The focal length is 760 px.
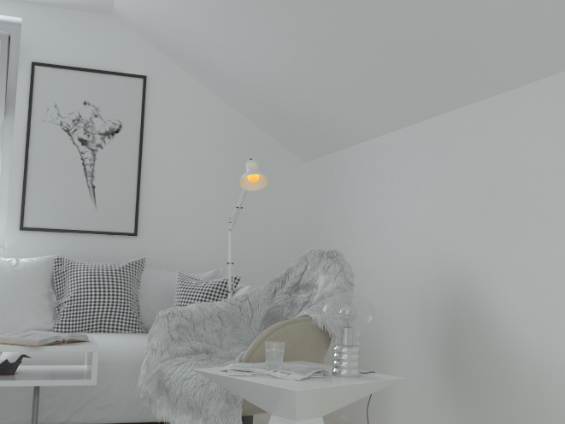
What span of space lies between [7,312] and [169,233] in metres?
1.23

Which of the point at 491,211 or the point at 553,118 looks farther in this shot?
the point at 491,211

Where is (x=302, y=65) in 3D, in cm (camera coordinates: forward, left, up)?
(399, -10, 77)

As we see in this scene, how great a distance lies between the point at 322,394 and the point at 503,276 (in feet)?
3.44

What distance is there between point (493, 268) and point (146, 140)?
2770 mm

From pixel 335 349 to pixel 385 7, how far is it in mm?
1394

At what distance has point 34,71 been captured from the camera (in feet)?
16.0

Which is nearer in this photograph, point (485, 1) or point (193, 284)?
point (485, 1)

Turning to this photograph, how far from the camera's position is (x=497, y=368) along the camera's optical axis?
3.00 metres

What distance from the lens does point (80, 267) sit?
177 inches

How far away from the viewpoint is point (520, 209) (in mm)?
2911

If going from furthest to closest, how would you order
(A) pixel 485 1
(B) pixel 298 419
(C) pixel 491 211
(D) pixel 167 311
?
(D) pixel 167 311, (C) pixel 491 211, (A) pixel 485 1, (B) pixel 298 419

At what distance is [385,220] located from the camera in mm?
4079

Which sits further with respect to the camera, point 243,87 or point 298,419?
point 243,87

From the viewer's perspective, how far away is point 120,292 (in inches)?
174

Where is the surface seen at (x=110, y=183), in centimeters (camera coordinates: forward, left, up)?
(498, 112, 19)

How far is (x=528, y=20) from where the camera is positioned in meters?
2.58

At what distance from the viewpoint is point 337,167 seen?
480 cm

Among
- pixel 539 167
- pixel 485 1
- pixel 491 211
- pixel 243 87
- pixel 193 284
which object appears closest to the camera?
pixel 485 1

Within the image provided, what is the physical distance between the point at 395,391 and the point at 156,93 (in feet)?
8.38

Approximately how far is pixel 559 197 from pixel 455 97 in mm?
824

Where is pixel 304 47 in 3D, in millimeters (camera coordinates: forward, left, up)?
(3781, -112, 823)

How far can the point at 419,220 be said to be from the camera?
3705 mm
